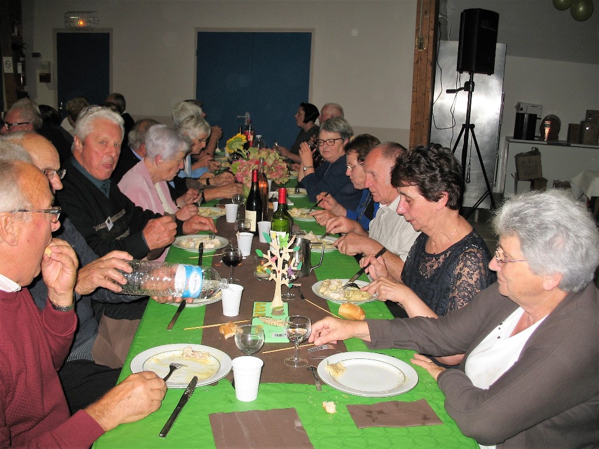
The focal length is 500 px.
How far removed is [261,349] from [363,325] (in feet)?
1.18

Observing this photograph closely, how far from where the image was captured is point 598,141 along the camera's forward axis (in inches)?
326

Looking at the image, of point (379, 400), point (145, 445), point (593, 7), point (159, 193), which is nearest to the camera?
point (145, 445)

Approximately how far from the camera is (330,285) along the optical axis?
7.33 ft

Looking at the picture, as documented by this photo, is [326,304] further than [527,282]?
Yes

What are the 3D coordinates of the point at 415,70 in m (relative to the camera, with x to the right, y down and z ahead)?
(1.89, -2.52, 8.23)

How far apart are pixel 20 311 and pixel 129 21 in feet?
30.9

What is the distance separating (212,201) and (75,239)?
2.28 metres

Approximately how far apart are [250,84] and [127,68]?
243 cm

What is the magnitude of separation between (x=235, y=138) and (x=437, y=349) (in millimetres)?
3435

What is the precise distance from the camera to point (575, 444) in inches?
53.4

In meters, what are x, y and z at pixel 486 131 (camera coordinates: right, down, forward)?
(2.82, -1.41, 7.59)

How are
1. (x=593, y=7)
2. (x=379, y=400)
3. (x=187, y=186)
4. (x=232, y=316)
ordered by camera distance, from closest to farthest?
1. (x=379, y=400)
2. (x=232, y=316)
3. (x=187, y=186)
4. (x=593, y=7)

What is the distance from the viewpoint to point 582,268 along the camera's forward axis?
52.5 inches

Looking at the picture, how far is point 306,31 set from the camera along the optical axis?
29.6 ft

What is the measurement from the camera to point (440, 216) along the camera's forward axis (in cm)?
214

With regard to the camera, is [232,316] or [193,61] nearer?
[232,316]

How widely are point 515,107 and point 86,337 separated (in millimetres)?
8834

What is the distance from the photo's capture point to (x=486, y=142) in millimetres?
7633

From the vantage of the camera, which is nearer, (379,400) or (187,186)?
(379,400)

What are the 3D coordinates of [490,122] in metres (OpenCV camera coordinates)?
(2.87, -1.54, 7.56)

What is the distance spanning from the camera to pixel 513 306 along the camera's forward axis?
1575mm

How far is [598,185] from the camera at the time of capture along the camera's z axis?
20.3 ft
